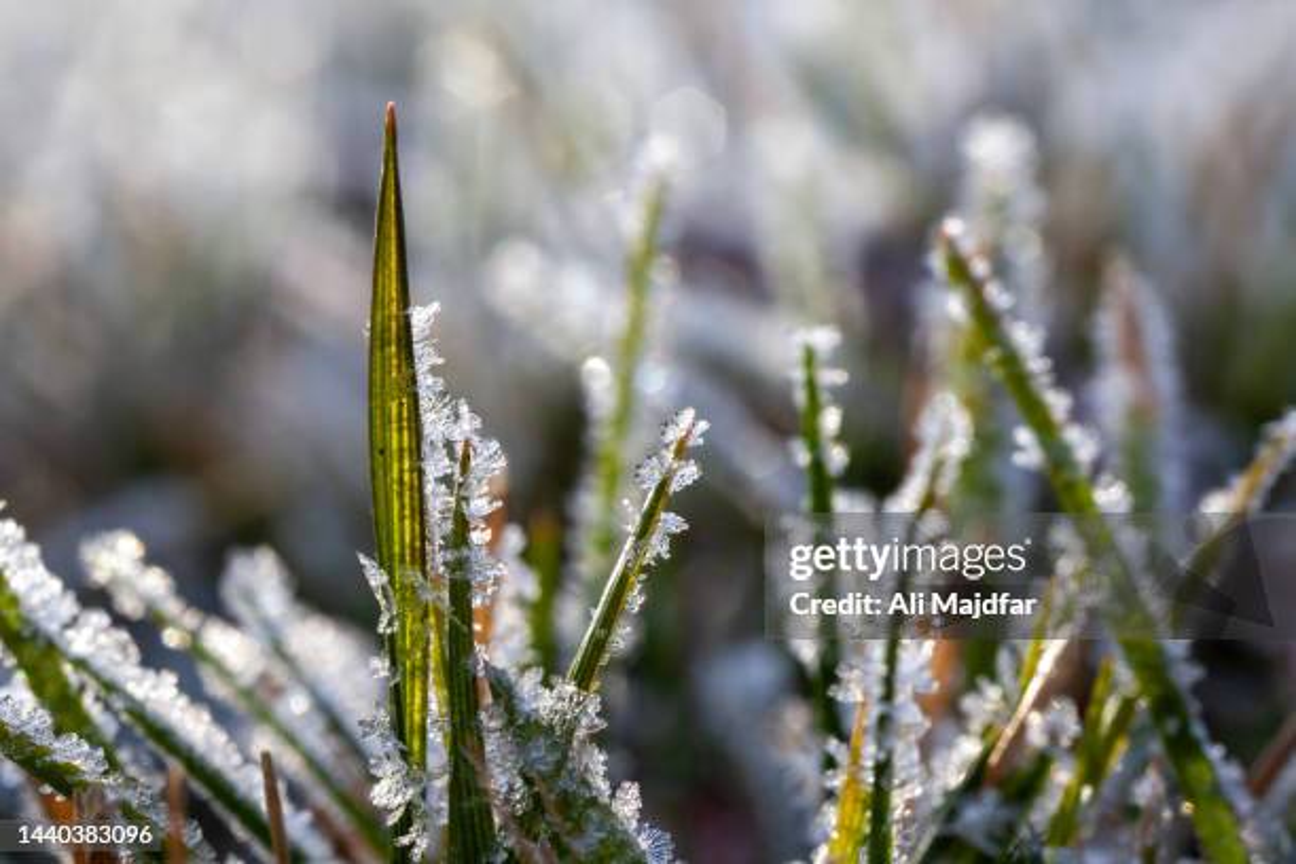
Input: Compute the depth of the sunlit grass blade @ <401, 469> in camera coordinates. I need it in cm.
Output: 12.9 cm.
